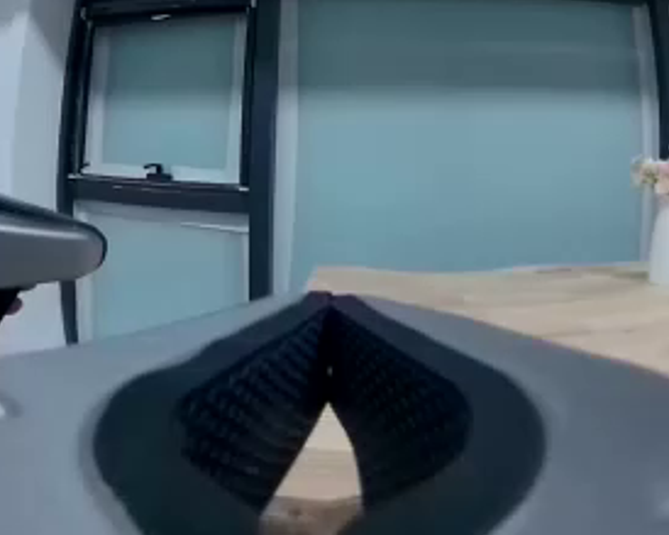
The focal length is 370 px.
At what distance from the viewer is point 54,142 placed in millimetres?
1374

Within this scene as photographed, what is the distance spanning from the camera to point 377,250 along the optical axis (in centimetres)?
153.1

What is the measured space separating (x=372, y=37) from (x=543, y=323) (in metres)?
1.192

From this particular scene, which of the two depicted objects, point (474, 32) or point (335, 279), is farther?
point (474, 32)

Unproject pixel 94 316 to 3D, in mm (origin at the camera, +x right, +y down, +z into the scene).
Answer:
(-1151, 312, 1717)

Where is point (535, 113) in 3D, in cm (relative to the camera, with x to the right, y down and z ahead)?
(84.9, -57.3, 133.8)

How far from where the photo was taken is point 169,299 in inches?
64.97

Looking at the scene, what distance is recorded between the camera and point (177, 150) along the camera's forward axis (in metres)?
1.466

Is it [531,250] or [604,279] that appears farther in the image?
[531,250]

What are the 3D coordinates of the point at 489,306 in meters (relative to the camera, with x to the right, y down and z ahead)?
(0.354, 0.104, 0.873)

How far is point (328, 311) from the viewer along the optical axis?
11.9 cm

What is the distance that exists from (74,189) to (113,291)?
0.513m

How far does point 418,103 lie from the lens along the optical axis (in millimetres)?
1353

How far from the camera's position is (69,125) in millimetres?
1390

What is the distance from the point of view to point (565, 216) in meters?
1.454

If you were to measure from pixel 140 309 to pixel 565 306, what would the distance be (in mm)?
1645

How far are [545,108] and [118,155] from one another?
189.9 centimetres

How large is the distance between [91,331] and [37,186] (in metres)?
0.753

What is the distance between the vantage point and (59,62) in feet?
4.079

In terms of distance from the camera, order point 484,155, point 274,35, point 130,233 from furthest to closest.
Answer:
point 130,233 > point 484,155 > point 274,35

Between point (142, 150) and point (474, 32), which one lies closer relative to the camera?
point (474, 32)

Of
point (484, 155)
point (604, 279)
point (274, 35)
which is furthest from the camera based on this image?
point (484, 155)

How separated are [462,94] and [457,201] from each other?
1.436ft
